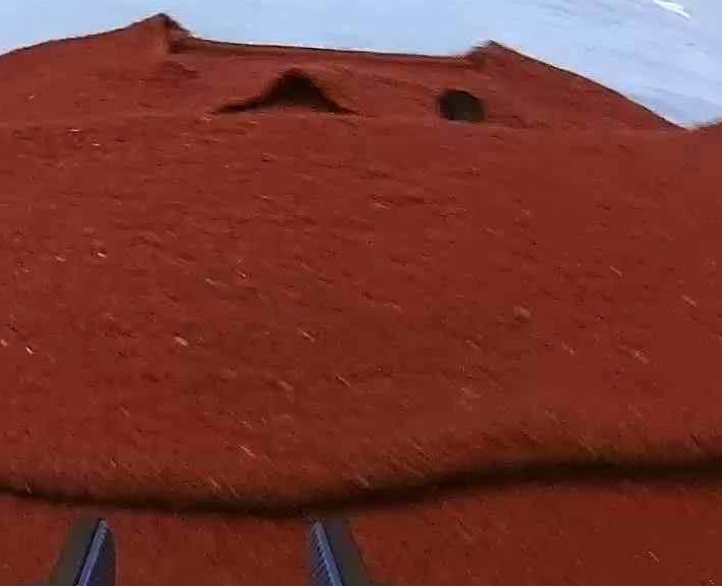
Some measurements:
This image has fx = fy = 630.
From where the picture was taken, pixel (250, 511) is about 15.4 centimetres away.
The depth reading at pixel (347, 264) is 20.0 centimetres.
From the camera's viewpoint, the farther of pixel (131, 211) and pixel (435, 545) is pixel (131, 211).
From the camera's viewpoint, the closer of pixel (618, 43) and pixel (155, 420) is pixel (155, 420).
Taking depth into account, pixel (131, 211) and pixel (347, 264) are 7.9 centimetres apart.
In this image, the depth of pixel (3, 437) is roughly 15.3 centimetres.
